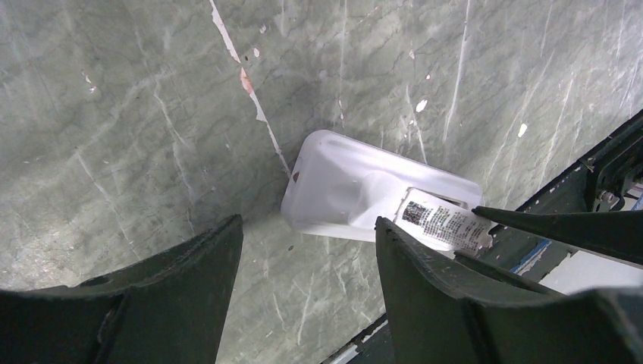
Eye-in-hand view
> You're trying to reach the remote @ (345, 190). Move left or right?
right
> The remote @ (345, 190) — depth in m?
0.149
